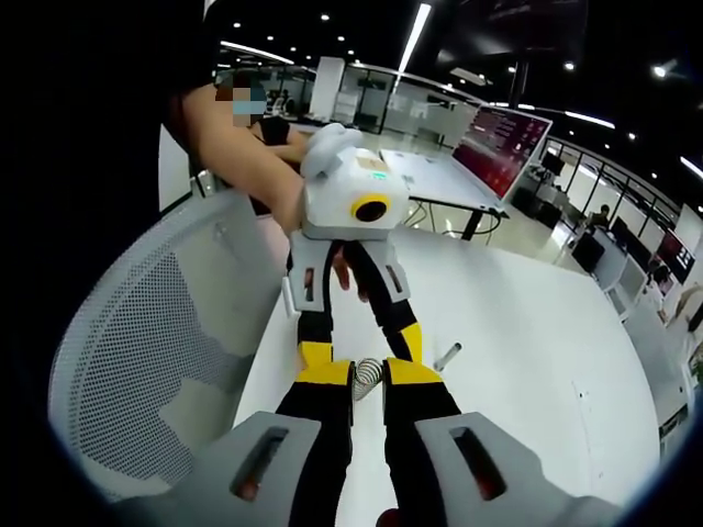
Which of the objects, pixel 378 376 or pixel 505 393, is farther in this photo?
pixel 505 393

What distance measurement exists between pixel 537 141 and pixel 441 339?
0.44 meters

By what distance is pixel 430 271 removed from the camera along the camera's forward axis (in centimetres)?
46.7

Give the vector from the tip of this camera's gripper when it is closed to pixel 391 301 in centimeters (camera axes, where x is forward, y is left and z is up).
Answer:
(5.3, -1.9, 2.9)

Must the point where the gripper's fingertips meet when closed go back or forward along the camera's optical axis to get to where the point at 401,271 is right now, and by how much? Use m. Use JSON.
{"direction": "forward", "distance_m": 0.071}

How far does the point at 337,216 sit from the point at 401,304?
0.276 feet

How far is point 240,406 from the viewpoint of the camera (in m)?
0.20

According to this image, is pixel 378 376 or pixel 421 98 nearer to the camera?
pixel 378 376

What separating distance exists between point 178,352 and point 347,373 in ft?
0.69

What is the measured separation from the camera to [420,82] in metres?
4.30

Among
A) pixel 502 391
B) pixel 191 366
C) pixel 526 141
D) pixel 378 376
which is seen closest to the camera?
pixel 378 376

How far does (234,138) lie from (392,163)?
435 mm

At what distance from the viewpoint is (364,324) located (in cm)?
33.2

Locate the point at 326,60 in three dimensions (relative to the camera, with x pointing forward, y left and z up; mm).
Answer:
(4028, 836, 4733)

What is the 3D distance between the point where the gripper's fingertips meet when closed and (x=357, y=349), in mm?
181

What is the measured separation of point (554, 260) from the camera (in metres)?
2.74

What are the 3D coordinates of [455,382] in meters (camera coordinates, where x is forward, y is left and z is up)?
(0.274, -0.131, -0.173)

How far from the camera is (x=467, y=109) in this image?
4435 millimetres

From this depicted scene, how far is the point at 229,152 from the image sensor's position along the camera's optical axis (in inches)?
8.03

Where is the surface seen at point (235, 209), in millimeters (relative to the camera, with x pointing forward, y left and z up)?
(268, 165, 65)

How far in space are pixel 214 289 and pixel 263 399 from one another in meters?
0.14

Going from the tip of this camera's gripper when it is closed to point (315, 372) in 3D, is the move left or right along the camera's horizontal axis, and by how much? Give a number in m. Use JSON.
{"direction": "left", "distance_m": 0.024}

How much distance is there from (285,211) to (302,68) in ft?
19.91

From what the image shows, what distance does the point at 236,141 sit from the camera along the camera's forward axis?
0.21m

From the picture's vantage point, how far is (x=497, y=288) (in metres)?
0.47

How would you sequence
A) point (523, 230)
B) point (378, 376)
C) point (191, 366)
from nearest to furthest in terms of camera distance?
point (378, 376) → point (191, 366) → point (523, 230)

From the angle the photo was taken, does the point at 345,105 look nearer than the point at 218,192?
No
